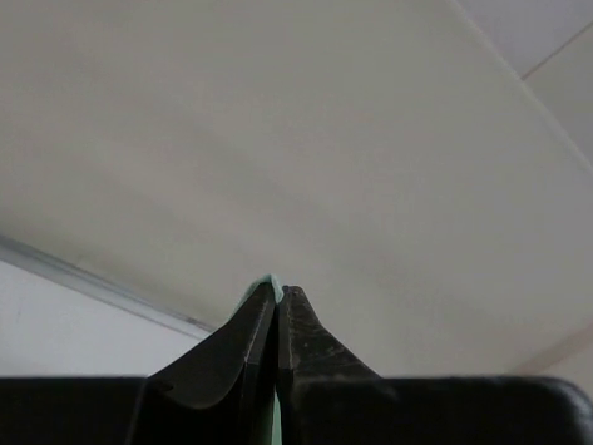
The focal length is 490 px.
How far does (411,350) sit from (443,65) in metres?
0.54

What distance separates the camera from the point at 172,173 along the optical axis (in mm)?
590

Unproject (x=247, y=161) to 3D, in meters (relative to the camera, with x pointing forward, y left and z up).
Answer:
(0.585, 0.058, 0.072)

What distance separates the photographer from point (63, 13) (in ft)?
1.51

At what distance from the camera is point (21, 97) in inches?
20.14

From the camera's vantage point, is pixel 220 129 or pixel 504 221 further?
pixel 504 221

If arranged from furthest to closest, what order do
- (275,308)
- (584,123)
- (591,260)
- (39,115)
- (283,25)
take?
(591,260), (584,123), (39,115), (283,25), (275,308)

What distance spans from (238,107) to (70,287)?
1.125 feet

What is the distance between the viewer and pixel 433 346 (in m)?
0.88

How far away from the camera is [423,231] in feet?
2.24

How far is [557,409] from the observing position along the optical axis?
33 millimetres

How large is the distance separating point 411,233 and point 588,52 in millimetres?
298

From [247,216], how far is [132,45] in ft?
0.81

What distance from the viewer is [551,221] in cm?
69.0

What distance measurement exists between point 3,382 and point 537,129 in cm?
64.6

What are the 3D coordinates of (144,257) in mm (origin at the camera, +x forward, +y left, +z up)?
(678, 210, -49)

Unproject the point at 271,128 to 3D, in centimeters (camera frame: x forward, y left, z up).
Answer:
(55.8, 2.8, 10.6)

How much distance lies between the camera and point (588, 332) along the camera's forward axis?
88.6 centimetres

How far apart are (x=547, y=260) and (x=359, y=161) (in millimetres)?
367

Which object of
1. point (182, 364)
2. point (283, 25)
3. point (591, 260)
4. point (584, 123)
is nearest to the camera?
point (182, 364)

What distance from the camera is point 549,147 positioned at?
606mm

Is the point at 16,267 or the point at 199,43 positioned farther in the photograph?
the point at 16,267

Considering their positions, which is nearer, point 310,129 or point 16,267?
point 310,129
